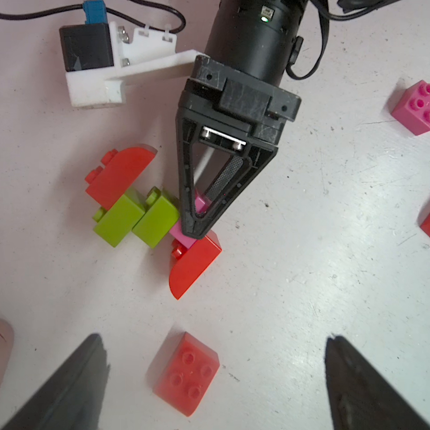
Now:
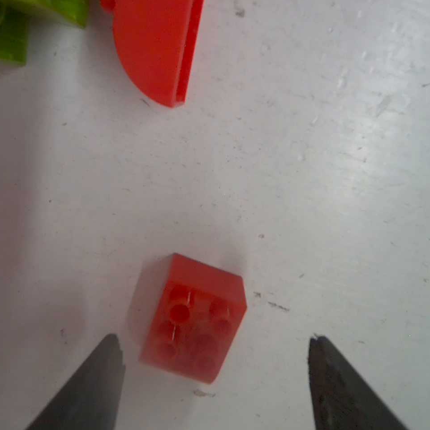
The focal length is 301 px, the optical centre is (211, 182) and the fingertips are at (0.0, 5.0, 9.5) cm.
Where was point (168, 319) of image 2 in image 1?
[176, 365]
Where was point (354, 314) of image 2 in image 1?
[274, 391]
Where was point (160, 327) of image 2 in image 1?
[169, 372]
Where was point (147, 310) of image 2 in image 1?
[160, 365]
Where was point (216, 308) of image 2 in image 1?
[203, 362]
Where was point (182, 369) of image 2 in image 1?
[176, 403]
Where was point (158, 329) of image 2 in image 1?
[168, 374]
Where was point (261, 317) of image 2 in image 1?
[223, 382]
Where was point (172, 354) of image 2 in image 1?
[172, 391]
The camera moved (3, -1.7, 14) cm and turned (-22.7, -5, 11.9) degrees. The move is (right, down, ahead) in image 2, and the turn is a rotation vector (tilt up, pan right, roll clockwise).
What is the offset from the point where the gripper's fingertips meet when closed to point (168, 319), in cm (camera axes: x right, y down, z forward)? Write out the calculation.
Match in image 1: (176, 365)
Lens distortion: small, but non-square pixels can throw off triangulation
Depth by eye: about 10.6 cm
Right of the camera: about -1.5 cm
Down from the camera: about 4.5 cm
From the fingertips = (right, down, depth) - fingertips = (-1.5, 4.5, 10.6) - (0.0, 5.0, 9.5) = (-1.5, -0.5, 1.1) cm
Would the fingertips close on that exact spot? maybe
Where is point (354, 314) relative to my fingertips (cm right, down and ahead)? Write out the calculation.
Match in image 1: (274, 391)
Lens distortion: small, but non-square pixels can throw off triangulation
Depth by eye: about 13.4 cm
Right of the camera: about 6.4 cm
Down from the camera: about 5.5 cm
From the fingertips = (right, down, depth) - fingertips = (6.4, 5.5, 13.4) - (0.0, 5.0, 9.5) = (6.4, 0.5, 3.9) cm
Would the fingertips close on that exact spot? no
